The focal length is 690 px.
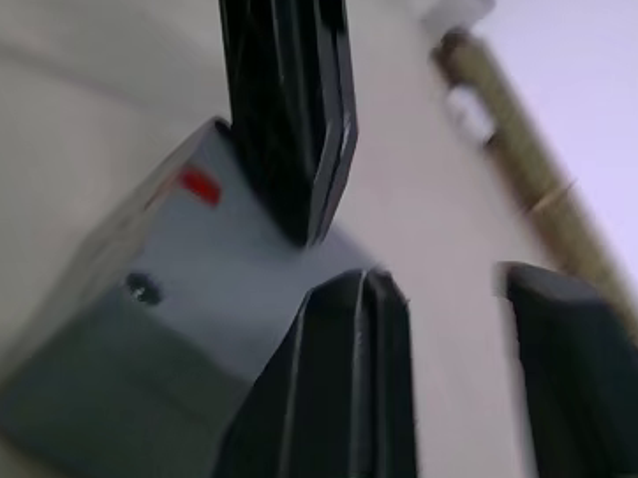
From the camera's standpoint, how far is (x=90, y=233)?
20.4 cm

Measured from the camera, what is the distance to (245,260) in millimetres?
145

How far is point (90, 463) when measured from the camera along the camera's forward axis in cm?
13.9

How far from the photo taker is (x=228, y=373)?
0.381 ft

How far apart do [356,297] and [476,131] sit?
56.1cm

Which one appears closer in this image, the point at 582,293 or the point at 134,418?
the point at 582,293

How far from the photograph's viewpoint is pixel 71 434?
135 millimetres

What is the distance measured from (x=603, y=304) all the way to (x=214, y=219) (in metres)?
0.09

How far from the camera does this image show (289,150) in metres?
0.16

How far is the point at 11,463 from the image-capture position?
14.1cm

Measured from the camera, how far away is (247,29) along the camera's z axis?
0.16 m

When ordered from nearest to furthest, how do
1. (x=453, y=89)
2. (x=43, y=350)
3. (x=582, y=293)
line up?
(x=582, y=293) → (x=43, y=350) → (x=453, y=89)

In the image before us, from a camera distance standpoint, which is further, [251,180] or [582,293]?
[251,180]

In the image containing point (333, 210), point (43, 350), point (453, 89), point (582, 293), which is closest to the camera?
point (582, 293)

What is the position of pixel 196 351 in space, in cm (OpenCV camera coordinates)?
(-2.0, 1.9, 11.5)

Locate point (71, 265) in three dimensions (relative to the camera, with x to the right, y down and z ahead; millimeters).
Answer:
(-65, 7, 188)

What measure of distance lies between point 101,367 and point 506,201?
0.56 meters

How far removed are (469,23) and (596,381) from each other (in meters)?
0.73

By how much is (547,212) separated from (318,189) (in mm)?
522

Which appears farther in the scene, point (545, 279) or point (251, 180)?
point (251, 180)

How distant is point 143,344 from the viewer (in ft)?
0.38

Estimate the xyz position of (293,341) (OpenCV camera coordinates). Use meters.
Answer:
(-0.003, 0.011, 0.078)
